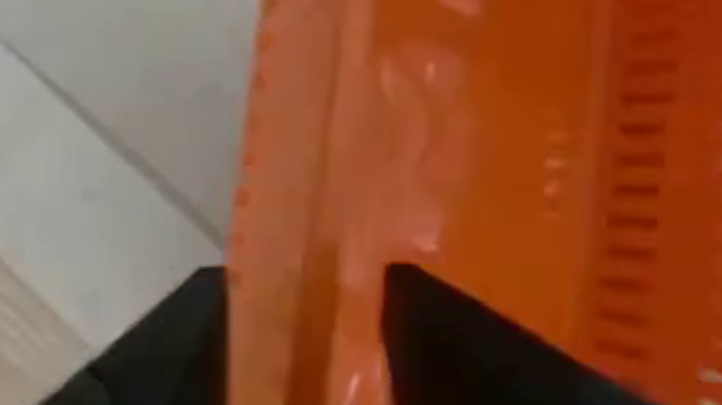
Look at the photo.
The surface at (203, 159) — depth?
21.4 cm
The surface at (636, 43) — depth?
20.6 cm
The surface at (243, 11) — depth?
21.4 cm
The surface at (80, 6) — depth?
21.2 cm
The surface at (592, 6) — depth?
20.4 cm
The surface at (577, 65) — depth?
20.5 cm
